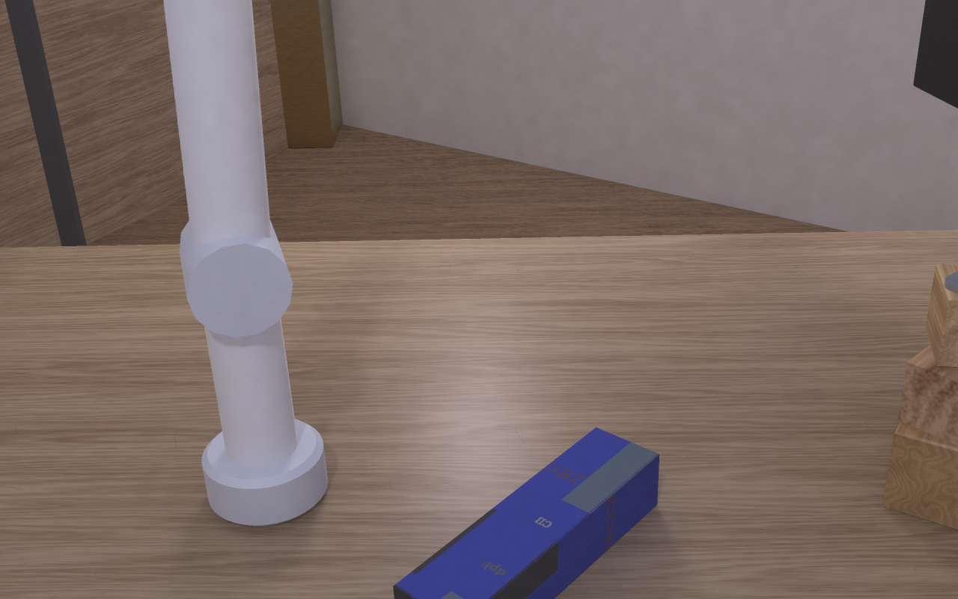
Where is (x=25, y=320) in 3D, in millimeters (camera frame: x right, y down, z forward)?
(-366, 17, 937)

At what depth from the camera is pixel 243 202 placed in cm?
61.5

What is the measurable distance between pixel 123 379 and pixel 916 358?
1.783 ft

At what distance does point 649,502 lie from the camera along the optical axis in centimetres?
69.1

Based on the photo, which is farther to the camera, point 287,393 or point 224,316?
point 287,393

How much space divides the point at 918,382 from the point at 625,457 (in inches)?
6.70

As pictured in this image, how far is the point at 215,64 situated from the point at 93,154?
2.816 m

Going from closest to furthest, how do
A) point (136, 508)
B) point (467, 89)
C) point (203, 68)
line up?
point (203, 68), point (136, 508), point (467, 89)

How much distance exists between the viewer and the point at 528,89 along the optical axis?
356.0 centimetres

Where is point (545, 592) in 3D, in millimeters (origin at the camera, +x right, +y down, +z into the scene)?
(36, 157, 623)

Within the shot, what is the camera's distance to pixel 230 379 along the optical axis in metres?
0.663

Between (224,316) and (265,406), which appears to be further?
(265,406)

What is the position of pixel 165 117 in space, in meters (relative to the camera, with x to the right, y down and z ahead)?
(-0.916, -0.531, 3.401)

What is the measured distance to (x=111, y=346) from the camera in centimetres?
89.4

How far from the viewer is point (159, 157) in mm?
3418

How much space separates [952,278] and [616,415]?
9.42 inches

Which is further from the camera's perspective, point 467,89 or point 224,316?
point 467,89

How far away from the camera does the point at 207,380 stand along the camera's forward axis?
84.5 cm

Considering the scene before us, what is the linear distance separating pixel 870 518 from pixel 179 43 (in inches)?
18.44

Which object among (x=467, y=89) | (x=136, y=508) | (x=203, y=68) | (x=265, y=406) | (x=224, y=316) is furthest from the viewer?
(x=467, y=89)

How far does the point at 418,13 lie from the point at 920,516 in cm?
320.1

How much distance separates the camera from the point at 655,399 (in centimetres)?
80.2

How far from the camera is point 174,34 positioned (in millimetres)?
575
